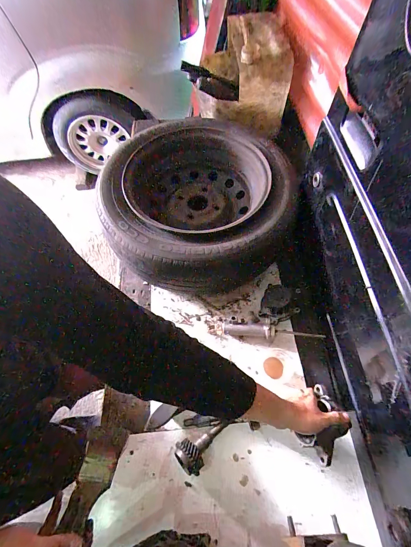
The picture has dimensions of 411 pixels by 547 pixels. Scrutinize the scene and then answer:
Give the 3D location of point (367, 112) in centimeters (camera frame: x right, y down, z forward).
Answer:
(27.8, -27.6, 46.4)

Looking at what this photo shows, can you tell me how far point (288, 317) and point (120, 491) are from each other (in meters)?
0.520

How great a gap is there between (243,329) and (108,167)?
1.632 meters

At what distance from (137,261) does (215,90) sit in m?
0.671

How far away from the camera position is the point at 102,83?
1.437 meters

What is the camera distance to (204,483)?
55.0 centimetres

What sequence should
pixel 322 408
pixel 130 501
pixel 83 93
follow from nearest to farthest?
pixel 322 408 < pixel 130 501 < pixel 83 93

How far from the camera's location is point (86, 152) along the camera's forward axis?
1801 mm

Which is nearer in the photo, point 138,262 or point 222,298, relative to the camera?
point 138,262

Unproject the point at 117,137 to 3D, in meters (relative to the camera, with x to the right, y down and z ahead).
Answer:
(-0.541, -0.834, 1.665)

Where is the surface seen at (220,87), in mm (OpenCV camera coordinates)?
(50, -617, 899)

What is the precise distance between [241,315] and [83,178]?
1.728 meters

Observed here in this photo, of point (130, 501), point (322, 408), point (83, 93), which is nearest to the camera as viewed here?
point (322, 408)

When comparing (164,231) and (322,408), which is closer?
(322,408)

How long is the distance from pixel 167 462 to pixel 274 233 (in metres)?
0.546

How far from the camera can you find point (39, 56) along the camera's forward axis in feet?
4.410

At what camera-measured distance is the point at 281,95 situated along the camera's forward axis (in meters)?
0.840

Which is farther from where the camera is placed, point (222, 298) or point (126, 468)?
point (222, 298)

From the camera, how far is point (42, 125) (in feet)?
5.458

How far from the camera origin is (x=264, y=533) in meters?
0.520

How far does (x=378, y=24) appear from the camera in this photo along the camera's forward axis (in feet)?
1.317

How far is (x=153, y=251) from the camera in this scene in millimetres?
606

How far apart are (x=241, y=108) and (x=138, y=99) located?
2.911 ft
